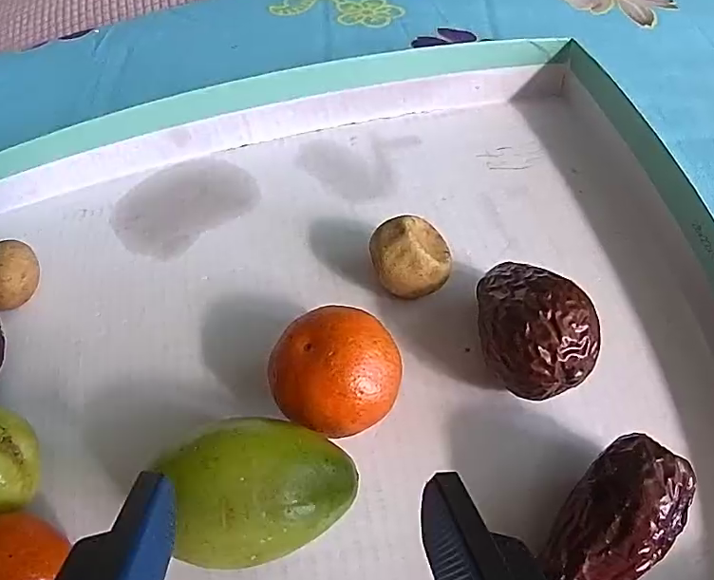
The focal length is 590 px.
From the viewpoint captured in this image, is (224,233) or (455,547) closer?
(455,547)

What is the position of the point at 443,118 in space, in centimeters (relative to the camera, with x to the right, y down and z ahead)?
(3.8, -7.4, 24.2)

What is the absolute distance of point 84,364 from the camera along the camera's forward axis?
18.3cm

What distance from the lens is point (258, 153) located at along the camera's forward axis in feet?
0.77

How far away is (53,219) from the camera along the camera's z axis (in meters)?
0.23

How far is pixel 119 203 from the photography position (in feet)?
0.74

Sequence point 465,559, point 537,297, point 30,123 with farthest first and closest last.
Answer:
point 30,123 > point 537,297 > point 465,559

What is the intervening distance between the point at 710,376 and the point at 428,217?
11.5cm

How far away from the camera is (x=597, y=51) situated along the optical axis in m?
0.27

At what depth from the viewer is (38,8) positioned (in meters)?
0.38

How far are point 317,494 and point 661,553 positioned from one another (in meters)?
0.09

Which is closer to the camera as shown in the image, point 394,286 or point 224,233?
point 394,286

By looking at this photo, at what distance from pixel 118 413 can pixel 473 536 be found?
0.12m

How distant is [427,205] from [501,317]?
68mm

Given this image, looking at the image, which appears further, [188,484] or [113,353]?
[113,353]

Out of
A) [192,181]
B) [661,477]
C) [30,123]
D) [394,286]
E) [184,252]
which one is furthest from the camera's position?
[30,123]

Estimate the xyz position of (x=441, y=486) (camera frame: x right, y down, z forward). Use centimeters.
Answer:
(1.8, 3.9, 11.2)

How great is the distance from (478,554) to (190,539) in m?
0.07

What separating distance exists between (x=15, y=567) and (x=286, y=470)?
75 millimetres

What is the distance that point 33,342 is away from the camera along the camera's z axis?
0.622 ft

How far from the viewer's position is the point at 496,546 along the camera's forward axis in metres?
0.09

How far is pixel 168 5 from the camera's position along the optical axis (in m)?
0.37

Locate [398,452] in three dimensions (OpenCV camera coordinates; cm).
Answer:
(1.2, 4.6, 16.1)
